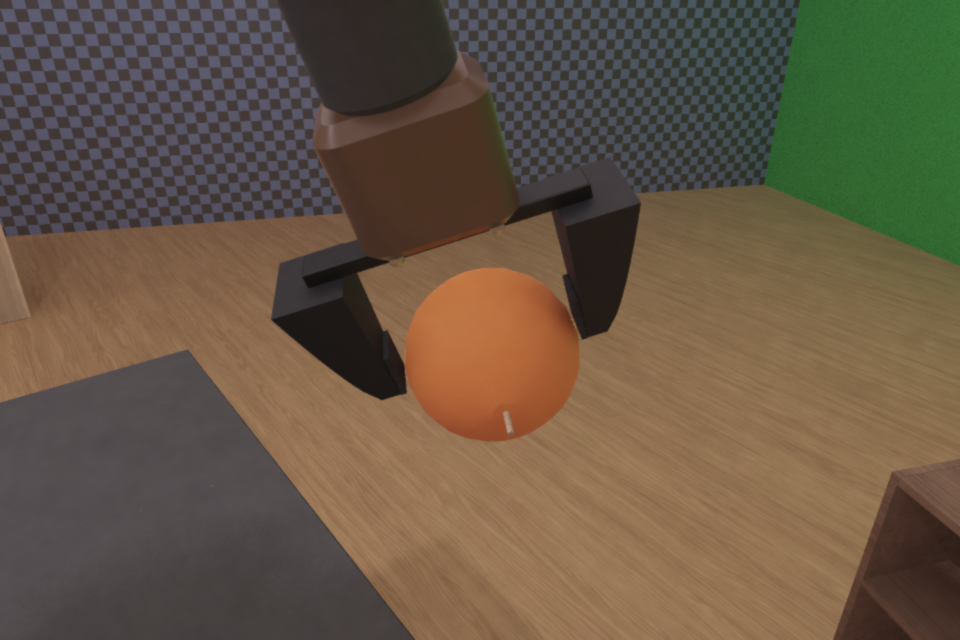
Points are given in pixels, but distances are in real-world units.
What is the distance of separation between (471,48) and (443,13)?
3447 millimetres

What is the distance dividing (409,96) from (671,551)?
144.1 cm

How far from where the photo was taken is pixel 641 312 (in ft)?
8.190

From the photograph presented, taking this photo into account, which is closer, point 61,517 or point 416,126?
point 416,126

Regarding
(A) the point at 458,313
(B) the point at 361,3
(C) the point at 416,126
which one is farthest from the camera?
(A) the point at 458,313

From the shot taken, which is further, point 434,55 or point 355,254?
point 355,254

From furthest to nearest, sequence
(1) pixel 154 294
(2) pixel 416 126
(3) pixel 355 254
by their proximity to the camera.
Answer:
1. (1) pixel 154 294
2. (3) pixel 355 254
3. (2) pixel 416 126

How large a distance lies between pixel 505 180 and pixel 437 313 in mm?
68

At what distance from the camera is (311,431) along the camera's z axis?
1817 mm

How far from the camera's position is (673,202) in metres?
3.792

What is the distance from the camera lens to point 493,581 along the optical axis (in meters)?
1.359

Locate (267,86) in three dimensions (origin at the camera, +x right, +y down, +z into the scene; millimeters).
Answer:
(-1026, -1128, 3221)

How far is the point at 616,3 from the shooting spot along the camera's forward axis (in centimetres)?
345.4

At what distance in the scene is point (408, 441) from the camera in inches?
70.02

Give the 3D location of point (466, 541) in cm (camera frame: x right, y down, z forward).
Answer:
(-3.0, 48.4, 145.7)

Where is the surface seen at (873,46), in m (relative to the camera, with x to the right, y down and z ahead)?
(1.919, -1.334, 3.251)

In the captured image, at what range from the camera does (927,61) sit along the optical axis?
9.776 ft

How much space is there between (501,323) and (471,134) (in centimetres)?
7.6

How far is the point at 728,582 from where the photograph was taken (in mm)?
1360

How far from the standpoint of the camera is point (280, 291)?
23.2cm

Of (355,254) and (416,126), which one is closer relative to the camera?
(416,126)

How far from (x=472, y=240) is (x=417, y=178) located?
9.937 ft

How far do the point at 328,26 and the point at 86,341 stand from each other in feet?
8.146
